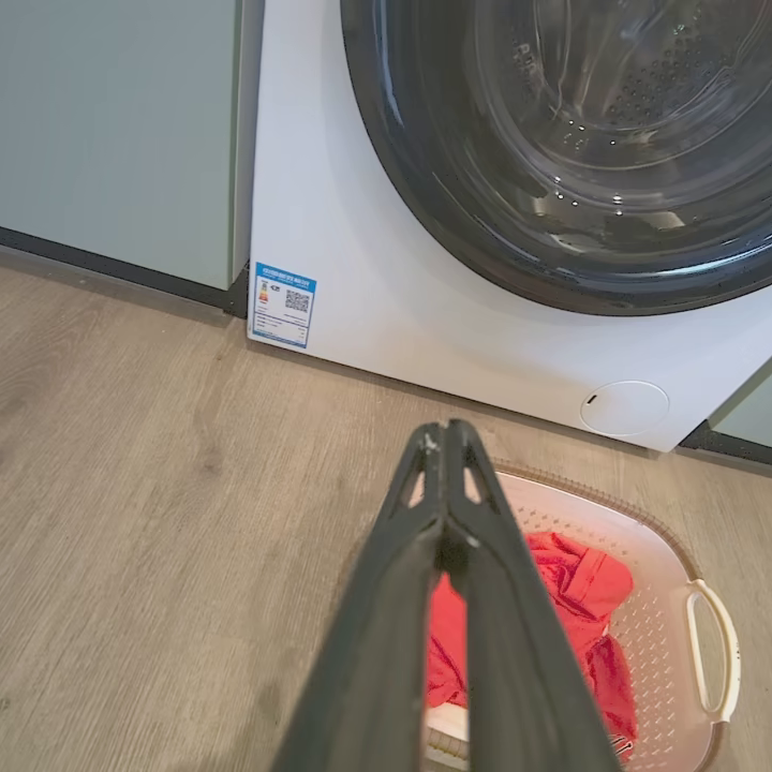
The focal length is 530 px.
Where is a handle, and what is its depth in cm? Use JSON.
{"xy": [701, 591], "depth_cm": 45.2}
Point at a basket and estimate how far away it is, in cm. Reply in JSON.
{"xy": [682, 716], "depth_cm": 41.3}
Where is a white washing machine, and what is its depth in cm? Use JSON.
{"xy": [582, 186], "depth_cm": 48.1}
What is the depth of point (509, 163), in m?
0.466
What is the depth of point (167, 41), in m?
0.422
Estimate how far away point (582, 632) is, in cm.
48.4
